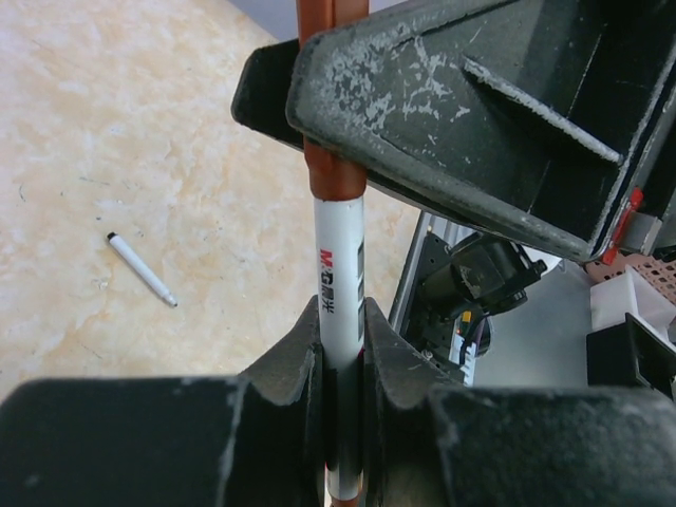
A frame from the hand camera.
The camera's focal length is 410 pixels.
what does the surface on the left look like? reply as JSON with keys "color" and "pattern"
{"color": "beige", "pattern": "marbled, stone-like"}
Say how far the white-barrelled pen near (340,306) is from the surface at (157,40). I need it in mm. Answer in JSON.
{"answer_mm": 529}
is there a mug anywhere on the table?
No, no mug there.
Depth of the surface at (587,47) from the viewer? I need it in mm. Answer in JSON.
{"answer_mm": 97}
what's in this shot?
A dark gripper holds a white pen upright with brown-red ends, while another white pen lies on the beige surface behind it and some dark equipment sits off to the right.
